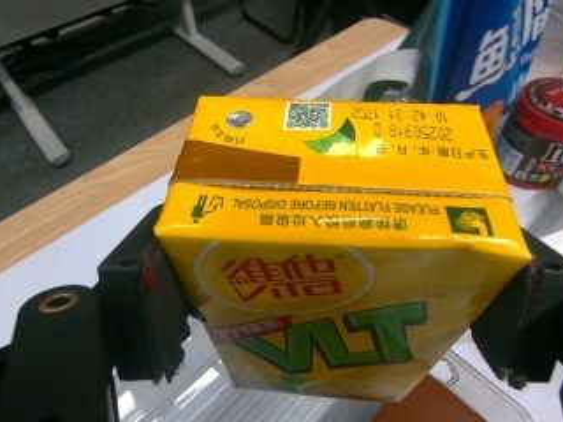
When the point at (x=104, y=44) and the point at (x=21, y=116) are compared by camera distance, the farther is the point at (x=104, y=44).
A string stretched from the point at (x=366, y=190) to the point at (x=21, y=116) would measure 171.2 cm.
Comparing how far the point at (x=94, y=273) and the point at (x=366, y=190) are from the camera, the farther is the point at (x=94, y=273).
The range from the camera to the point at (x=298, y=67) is 50.9 cm.
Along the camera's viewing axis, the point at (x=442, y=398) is 18.6 cm out.
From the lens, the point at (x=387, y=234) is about 6.7 cm away.
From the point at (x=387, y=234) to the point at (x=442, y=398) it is 16.0 cm.
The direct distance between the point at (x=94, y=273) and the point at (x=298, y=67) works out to 35.9 cm.
